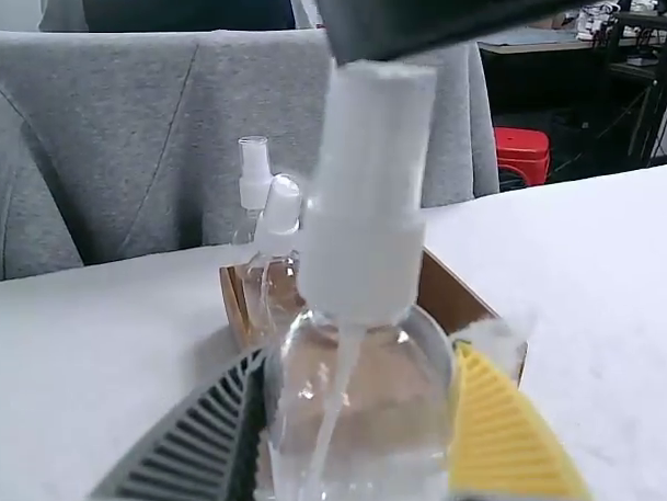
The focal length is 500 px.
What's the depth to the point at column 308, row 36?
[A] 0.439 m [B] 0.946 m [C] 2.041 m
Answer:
A
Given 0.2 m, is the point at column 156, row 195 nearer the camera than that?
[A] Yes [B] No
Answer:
B
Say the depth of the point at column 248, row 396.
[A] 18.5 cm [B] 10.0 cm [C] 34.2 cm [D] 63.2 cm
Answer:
B
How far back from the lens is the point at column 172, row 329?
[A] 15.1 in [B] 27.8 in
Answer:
A
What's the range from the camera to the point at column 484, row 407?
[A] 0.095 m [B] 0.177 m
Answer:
A
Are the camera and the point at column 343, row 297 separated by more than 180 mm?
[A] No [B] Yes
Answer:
A
